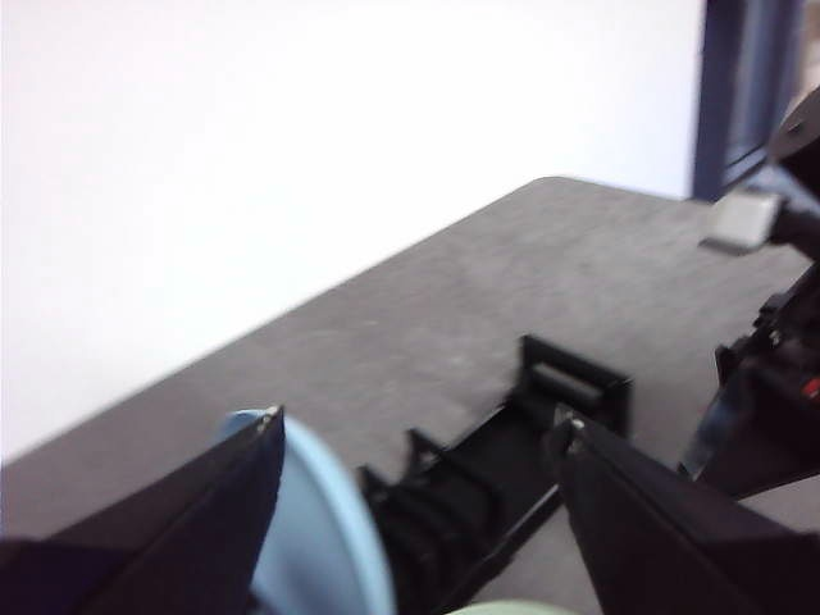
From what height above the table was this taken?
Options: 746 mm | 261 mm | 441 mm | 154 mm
441 mm
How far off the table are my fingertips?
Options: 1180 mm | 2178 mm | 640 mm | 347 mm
347 mm
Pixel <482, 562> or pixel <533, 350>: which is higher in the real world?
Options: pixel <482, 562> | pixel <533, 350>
pixel <533, 350>
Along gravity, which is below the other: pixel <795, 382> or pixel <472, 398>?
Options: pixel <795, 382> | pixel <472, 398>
pixel <472, 398>
